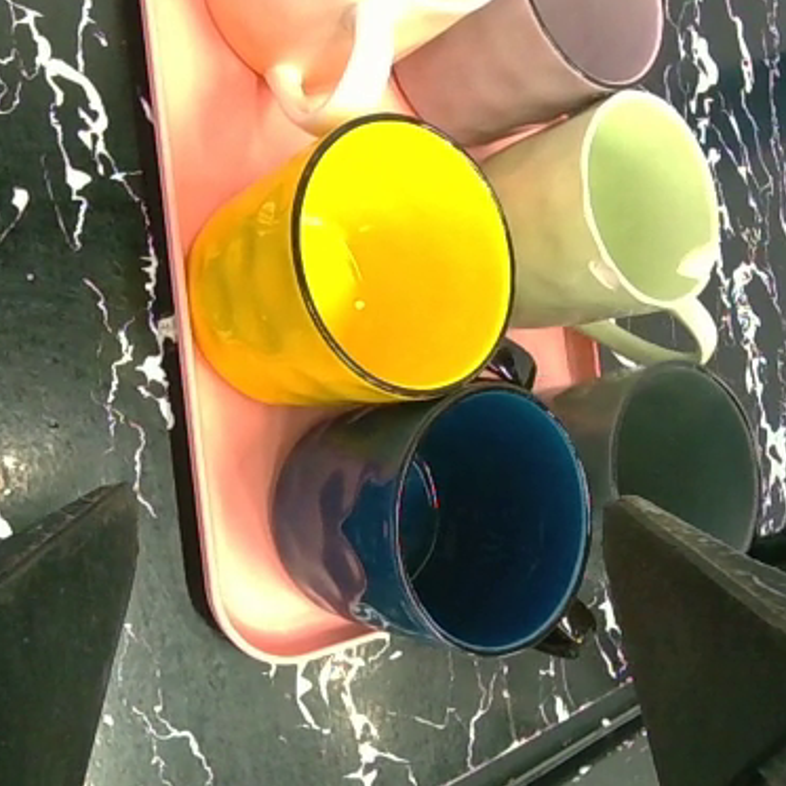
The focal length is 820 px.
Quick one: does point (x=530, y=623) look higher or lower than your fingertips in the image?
lower
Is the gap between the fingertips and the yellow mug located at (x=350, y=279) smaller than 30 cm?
yes
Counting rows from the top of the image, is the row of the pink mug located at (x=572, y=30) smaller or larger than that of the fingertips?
smaller
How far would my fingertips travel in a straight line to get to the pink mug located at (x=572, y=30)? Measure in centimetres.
around 23.8 cm
